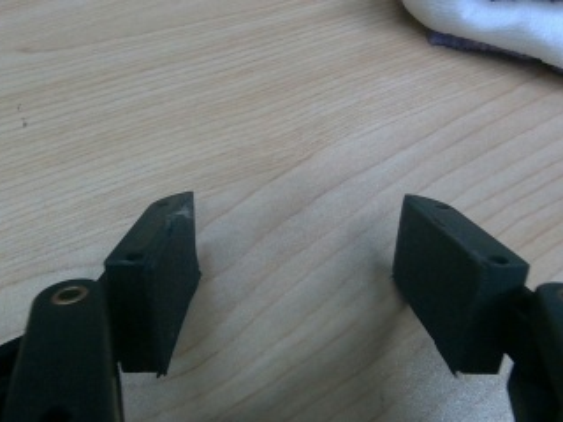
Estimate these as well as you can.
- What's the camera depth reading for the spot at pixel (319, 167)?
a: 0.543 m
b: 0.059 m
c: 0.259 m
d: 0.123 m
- d
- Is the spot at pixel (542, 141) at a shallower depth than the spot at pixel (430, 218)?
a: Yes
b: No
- b
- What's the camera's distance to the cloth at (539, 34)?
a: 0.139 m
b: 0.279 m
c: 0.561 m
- a
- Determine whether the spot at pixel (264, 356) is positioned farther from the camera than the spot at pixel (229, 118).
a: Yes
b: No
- b
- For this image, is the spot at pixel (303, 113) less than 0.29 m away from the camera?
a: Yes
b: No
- a
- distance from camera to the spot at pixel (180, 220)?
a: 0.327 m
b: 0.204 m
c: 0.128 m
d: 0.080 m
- d
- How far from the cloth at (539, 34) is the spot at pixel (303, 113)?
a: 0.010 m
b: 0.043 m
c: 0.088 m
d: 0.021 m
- c
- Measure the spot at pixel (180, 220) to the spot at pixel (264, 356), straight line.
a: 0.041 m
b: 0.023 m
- a
